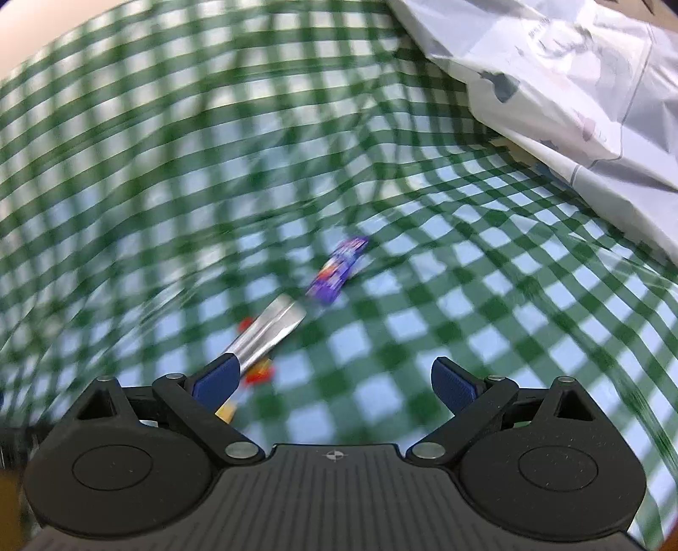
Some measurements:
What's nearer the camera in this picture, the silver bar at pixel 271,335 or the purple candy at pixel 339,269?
silver bar
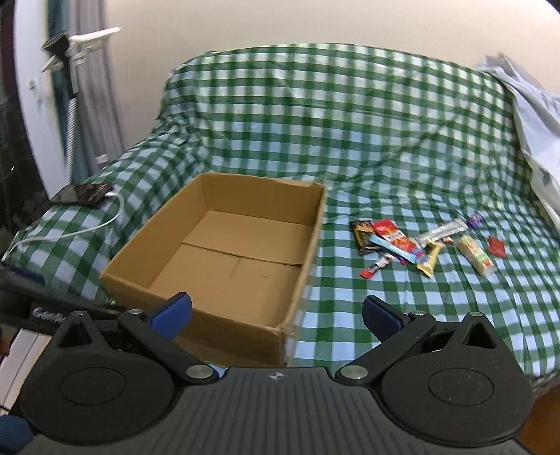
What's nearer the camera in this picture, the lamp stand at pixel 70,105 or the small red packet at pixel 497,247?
small red packet
